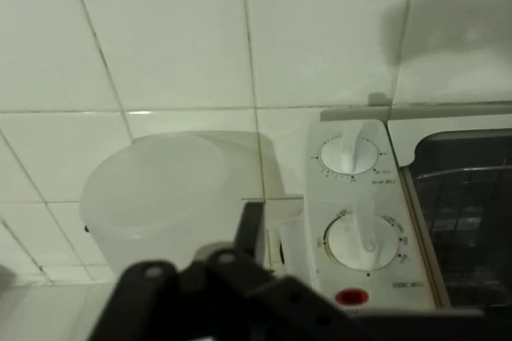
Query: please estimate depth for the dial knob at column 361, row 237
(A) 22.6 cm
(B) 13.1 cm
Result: (A) 22.6 cm
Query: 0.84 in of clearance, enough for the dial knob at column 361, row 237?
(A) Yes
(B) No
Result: (B) No
